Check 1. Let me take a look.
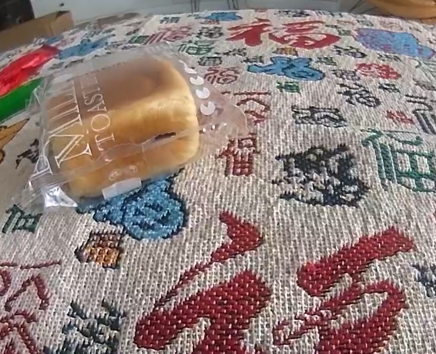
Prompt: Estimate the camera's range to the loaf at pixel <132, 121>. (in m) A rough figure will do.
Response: 0.17

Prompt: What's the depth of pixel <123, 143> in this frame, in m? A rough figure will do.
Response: 0.17

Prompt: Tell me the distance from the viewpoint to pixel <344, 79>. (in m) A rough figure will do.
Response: 0.27

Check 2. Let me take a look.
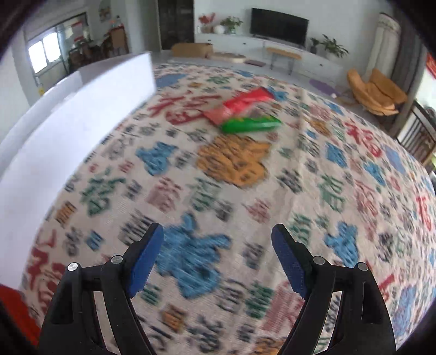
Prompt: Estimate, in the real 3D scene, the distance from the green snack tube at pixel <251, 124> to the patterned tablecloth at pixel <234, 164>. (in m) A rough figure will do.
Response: 0.07

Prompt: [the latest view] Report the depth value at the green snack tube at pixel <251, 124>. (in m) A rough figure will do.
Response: 0.21

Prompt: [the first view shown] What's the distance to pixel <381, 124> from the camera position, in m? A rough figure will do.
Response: 0.22

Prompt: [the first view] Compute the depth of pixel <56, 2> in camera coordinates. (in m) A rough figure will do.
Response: 2.56

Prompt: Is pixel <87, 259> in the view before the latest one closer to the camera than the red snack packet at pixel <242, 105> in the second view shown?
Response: yes

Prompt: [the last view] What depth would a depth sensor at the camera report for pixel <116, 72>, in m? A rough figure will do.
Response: 0.20

